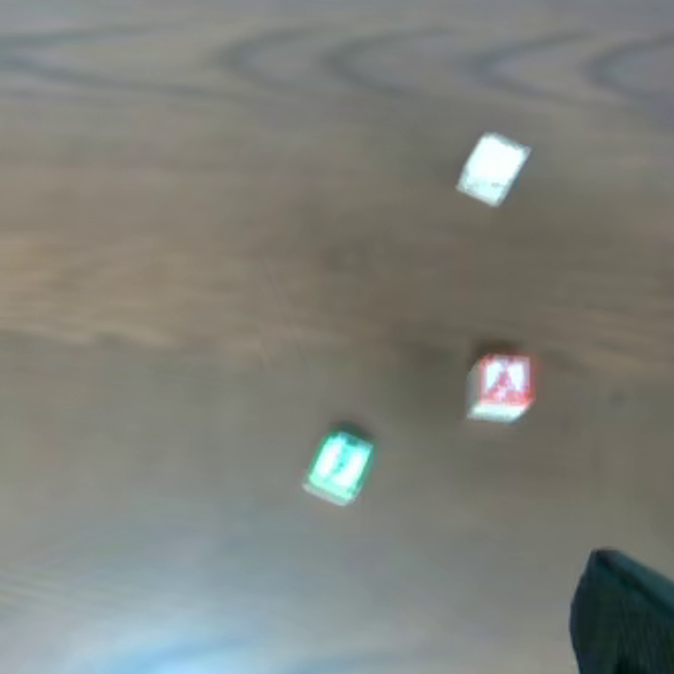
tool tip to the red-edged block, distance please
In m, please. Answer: 0.343
